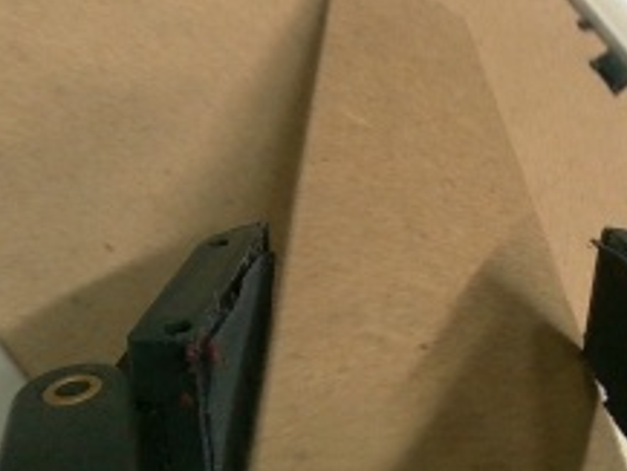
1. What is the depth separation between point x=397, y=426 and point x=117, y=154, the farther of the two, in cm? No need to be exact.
5 centimeters
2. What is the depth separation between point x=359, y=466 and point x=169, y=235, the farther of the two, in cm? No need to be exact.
5 centimeters
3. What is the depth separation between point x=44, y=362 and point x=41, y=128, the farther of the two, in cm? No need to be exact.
3 centimeters
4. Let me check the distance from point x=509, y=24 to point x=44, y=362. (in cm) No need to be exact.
16 centimeters
